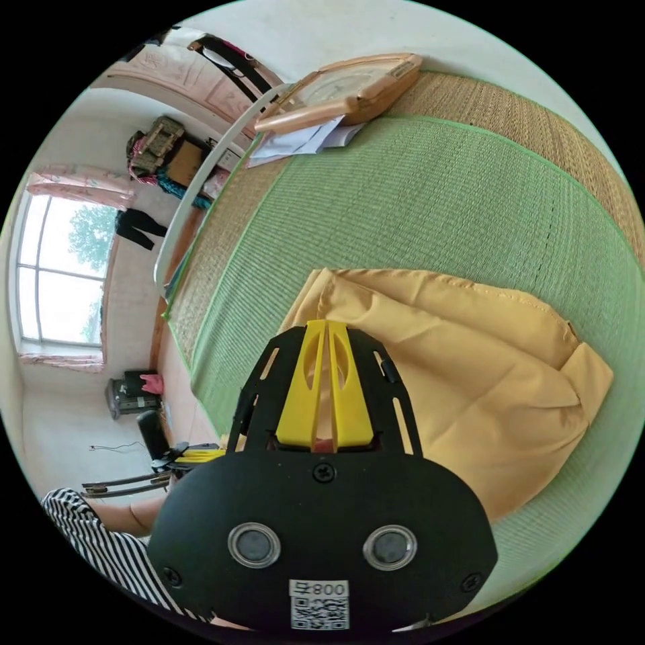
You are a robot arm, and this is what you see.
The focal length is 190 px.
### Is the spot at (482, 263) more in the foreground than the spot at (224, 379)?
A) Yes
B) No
A

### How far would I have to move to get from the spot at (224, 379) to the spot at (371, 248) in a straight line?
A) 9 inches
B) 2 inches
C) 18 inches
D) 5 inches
C

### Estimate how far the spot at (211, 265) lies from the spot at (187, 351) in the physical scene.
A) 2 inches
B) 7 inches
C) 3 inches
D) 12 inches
D

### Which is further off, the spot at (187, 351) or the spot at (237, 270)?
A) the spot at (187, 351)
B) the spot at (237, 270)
A

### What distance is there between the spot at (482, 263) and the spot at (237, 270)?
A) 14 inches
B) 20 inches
B

